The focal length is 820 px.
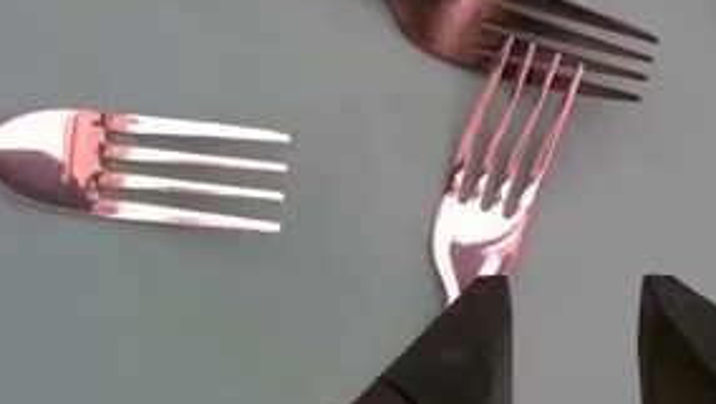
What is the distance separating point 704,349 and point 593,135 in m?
0.145

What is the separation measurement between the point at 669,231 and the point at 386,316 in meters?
0.082

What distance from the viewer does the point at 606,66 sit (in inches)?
8.21

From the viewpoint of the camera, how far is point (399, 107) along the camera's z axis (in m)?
0.208

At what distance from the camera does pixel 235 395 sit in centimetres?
19.9

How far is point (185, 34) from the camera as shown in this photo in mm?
203

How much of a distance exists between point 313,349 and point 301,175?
1.66 inches

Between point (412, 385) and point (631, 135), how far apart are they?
16.3 cm

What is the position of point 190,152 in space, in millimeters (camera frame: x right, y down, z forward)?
(-38, -12, 201)

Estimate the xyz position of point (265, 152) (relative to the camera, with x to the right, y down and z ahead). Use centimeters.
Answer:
(-2.1, -1.2, 20.3)

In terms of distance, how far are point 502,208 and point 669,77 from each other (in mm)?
63

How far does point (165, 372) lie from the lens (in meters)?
0.197

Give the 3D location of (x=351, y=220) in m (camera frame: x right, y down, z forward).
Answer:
(-0.001, 0.005, 0.205)

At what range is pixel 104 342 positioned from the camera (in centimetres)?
19.6

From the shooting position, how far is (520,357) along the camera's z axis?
0.685 ft

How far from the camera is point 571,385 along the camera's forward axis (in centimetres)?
21.0

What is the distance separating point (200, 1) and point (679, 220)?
13.8 centimetres

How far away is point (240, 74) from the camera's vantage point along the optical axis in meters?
0.204
